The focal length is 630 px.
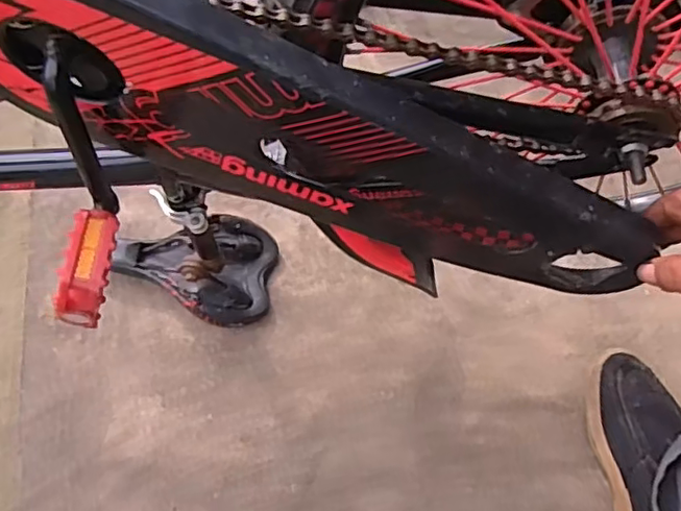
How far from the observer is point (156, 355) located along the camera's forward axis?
784 millimetres

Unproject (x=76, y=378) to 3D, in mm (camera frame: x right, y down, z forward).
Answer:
(-317, 146, 766)

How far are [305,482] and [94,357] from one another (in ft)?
0.968

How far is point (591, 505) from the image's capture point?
731mm

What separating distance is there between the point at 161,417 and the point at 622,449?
52.6 centimetres

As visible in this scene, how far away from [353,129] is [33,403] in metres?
0.593

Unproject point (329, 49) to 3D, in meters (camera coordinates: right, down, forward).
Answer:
(-0.007, -0.131, 0.394)

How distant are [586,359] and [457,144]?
20.58 inches

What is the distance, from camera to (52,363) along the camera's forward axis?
766 mm

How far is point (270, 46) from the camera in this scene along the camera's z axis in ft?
1.079

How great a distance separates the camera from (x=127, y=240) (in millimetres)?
801

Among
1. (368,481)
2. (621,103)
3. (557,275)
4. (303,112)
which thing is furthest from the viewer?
(368,481)

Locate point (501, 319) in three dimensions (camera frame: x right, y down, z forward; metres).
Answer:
(0.205, 0.081, 0.812)

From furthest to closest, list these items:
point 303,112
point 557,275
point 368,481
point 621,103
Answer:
point 368,481 > point 557,275 > point 621,103 > point 303,112

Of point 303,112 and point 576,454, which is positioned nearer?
point 303,112

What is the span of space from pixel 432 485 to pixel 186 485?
0.281 metres

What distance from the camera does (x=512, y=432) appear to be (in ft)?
2.502

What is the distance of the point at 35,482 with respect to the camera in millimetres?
724

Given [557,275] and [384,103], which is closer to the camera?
[384,103]

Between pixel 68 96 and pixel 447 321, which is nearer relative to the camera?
pixel 68 96

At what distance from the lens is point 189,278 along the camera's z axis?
2.438 feet

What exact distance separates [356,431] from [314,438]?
0.050 meters

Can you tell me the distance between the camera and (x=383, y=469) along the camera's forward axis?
0.743m
